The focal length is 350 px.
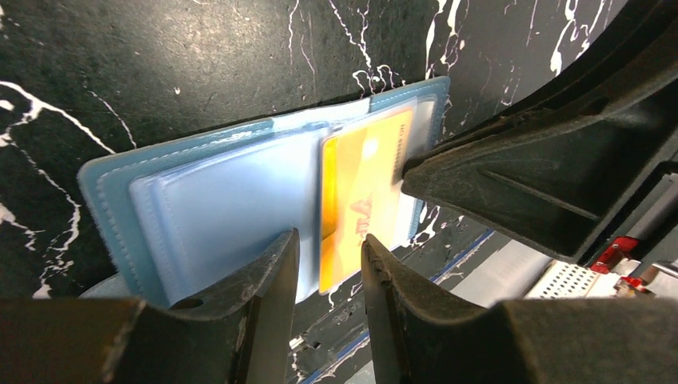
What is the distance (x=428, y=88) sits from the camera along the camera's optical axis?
0.167m

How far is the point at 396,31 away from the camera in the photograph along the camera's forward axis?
0.448 feet

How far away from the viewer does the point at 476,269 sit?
40.1 centimetres

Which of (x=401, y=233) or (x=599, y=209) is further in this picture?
(x=401, y=233)

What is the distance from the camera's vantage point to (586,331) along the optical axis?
31 mm

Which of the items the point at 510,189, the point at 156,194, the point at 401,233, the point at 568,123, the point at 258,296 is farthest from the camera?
the point at 401,233

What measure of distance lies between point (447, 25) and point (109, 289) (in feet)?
0.555

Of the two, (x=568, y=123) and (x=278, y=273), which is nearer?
(x=278, y=273)

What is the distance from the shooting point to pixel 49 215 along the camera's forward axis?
9.1 centimetres

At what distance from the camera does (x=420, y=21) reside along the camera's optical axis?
142 mm

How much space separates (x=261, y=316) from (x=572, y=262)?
0.452 feet

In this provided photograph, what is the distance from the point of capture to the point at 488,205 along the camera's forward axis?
15.9cm

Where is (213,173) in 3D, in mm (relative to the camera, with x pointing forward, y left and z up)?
(114, 39, 7)

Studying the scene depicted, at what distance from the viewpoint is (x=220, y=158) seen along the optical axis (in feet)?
0.371

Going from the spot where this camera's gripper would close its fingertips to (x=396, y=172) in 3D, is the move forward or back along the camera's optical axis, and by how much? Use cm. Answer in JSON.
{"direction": "forward", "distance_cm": 3.1}

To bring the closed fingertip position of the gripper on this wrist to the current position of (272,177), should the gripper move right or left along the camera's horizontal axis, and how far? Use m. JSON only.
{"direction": "left", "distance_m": 0.020}

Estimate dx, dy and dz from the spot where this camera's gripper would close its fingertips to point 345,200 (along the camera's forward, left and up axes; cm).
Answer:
(1.6, -0.9, 1.5)

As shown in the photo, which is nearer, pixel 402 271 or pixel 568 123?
pixel 402 271

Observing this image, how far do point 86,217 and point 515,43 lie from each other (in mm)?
225

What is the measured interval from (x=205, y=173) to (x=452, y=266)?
0.282m

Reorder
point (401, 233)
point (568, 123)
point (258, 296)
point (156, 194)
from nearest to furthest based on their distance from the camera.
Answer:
point (258, 296), point (156, 194), point (568, 123), point (401, 233)

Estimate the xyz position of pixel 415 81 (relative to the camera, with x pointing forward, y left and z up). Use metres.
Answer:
(0.160, -0.038, 0.053)

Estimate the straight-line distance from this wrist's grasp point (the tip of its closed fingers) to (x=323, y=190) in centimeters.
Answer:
2.0

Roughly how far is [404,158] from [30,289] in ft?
0.509

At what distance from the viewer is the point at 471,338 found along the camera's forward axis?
0.035 meters

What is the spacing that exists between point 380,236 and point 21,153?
0.164m

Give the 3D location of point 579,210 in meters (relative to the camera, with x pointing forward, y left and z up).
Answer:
(0.138, -0.099, -0.006)
